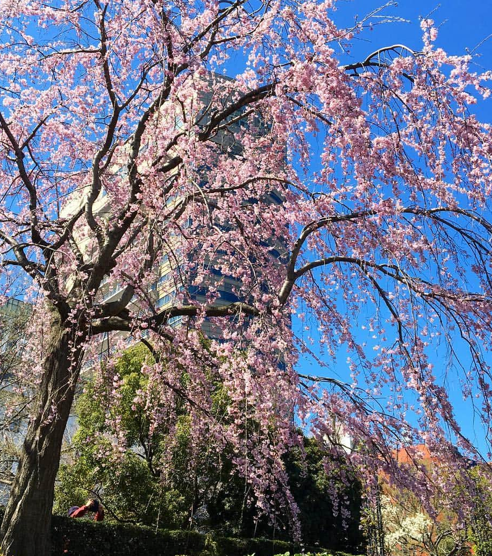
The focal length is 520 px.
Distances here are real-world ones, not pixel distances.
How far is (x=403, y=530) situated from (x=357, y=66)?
17.4 m

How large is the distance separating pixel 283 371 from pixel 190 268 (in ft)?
7.60

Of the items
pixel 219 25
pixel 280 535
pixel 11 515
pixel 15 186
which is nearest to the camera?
pixel 11 515

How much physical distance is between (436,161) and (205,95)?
156 inches

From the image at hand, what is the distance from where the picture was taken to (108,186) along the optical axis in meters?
8.77

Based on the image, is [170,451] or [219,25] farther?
[170,451]

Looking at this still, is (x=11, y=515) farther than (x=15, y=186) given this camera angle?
No

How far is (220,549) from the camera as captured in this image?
400 inches

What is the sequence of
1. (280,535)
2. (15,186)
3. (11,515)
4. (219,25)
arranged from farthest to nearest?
(280,535)
(15,186)
(219,25)
(11,515)

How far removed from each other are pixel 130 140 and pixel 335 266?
3.76m

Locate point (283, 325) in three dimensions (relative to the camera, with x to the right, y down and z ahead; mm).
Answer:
(459, 574, 6383)

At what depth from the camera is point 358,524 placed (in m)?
14.6

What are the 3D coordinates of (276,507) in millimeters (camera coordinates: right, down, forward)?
(722, 5425, 12349)

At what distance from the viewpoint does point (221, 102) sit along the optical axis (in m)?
8.65

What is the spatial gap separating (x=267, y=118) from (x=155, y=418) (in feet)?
14.4

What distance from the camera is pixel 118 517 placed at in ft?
39.6

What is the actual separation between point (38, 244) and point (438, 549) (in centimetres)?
1876

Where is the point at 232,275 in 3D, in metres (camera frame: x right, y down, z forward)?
(-0.24, -0.04, 8.84)

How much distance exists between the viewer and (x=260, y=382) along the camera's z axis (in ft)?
20.8

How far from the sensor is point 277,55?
6401mm

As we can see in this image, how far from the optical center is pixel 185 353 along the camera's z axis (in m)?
7.26

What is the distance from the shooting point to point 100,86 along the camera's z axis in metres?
8.67

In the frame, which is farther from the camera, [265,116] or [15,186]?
[15,186]
